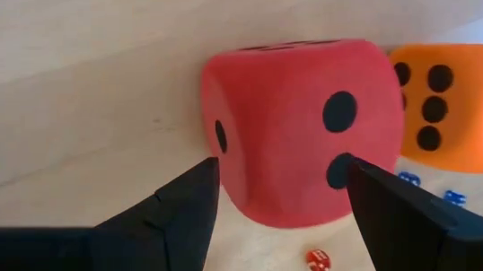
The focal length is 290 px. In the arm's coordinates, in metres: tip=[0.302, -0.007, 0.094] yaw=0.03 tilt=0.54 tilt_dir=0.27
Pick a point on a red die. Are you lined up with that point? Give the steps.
Red die: pixel (300, 135)
Where the gripper would land: (257, 157)
Error right in the picture ≈ 0.017 m
Error up in the picture ≈ 0.008 m
Picture right, in the arm's axes = (cos(yaw), sin(yaw)) = (cos(0.03), sin(0.03)) = (1.000, 0.030)
Picture up, in the arm's axes = (-sin(yaw), cos(yaw)) = (-0.030, 1.000)
Move = error right × picture right + error up × picture up = 0.017 × (1.000, 0.030) + 0.008 × (-0.030, 1.000) = (0.017, 0.009) m
Target = tip + move = (0.302, -0.007) + (0.017, 0.009) = (0.319, 0.002) m
Distance to move = √(0.017² + 0.009²) = 0.019 m
Lined up (within 0.02 m)? 0.019 < 0.02, so yes
